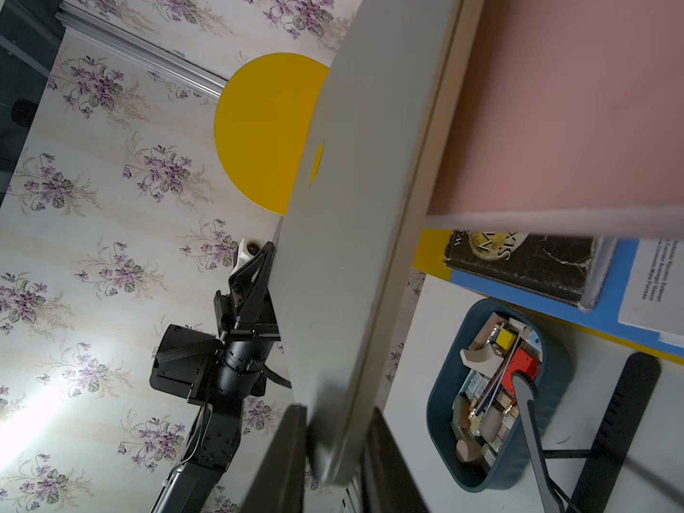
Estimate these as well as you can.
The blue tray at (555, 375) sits 0.437 m from the gripper's fingertips.
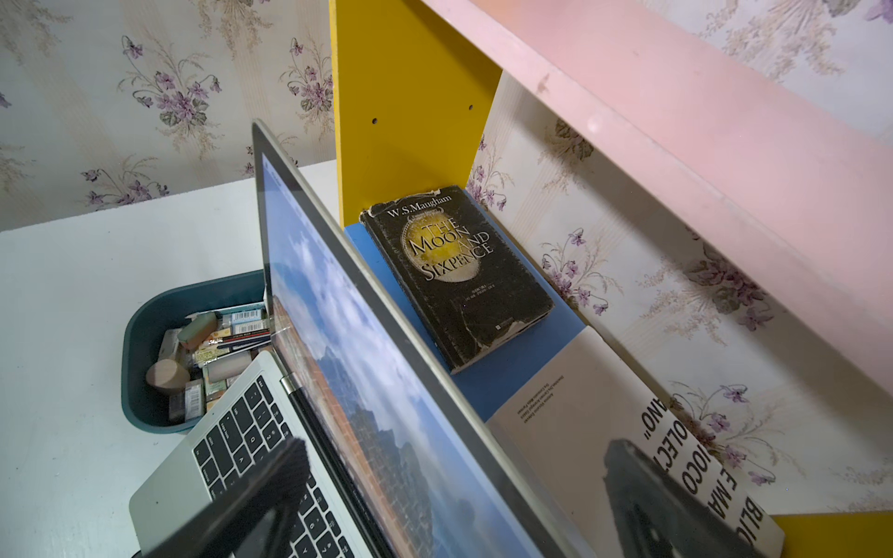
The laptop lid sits 0.055 m from the gripper's fingertips.
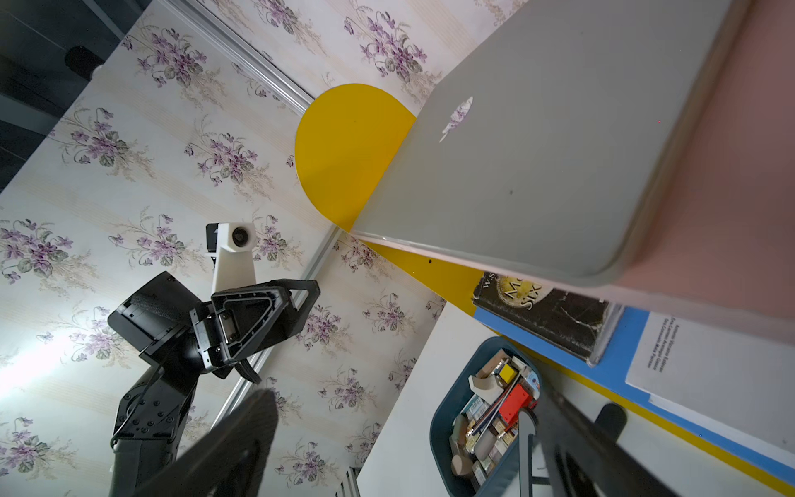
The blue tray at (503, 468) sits 0.441 m from the gripper's fingertips.
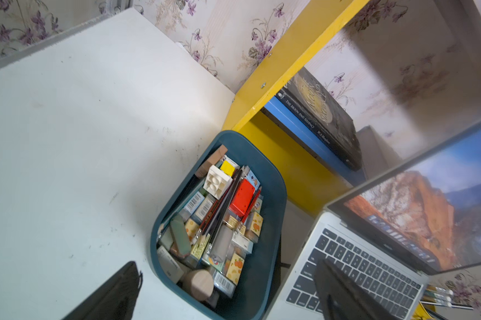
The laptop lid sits 0.263 m from the gripper's fingertips.
